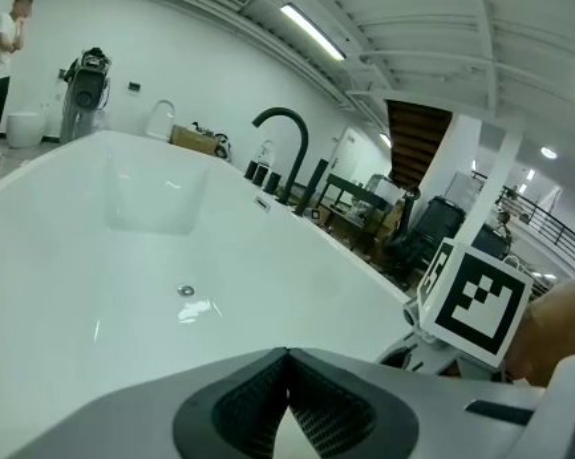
If I'm looking through this camera, how far away is the black faucet at pixel 304,139? No need to be exact. about 63 centimetres
Between the point at 274,106 and the point at 255,206, which is at greater depth? the point at 274,106
Which would the camera see as farther away: the point at 444,169 or the drain at pixel 186,291? the point at 444,169
For this image, determine the depth of the point at 182,297. No need to be exact. about 68 centimetres
Range to the point at 181,327? No need to be exact. about 56 centimetres
Give me the depth of the point at 442,122. No need to be exact. about 277 centimetres
How far is the drain at pixel 186,291 to the point at 442,122? No need to be exact. about 422 centimetres
